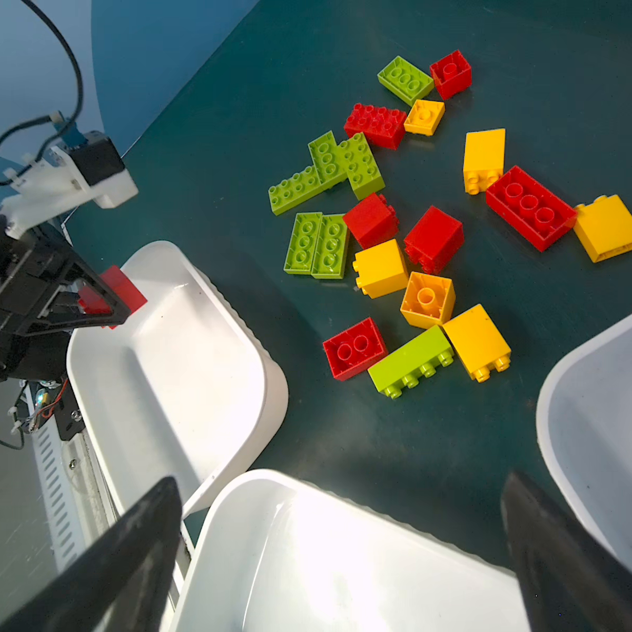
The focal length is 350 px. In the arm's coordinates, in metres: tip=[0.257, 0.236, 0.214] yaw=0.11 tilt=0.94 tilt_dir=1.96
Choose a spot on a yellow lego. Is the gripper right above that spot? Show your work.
Yellow lego: pixel (606, 229)
Spot straight below the gripper: (428, 471)
Gap right in the picture ≈ 0.149 m
Gap up in the picture ≈ 0.151 m
Picture right, in the arm's axes = (cos(yaw), sin(yaw)) = (cos(0.11), sin(0.11)) = (0.994, 0.110)
Picture up, in the arm's axes = (-sin(yaw), cos(yaw)) = (-0.110, 0.994)
Move = gap right × picture right + gap up × picture up = 0.149 × (0.994, 0.110) + 0.151 × (-0.110, 0.994) = (0.131, 0.166) m
New position = tip + move = (0.257, 0.236) + (0.131, 0.166) = (0.388, 0.402) m
Length of the move = √(0.131² + 0.166²) = 0.211 m
Lined up (within 0.02 m)? 0.211 ≥ 0.02, so no
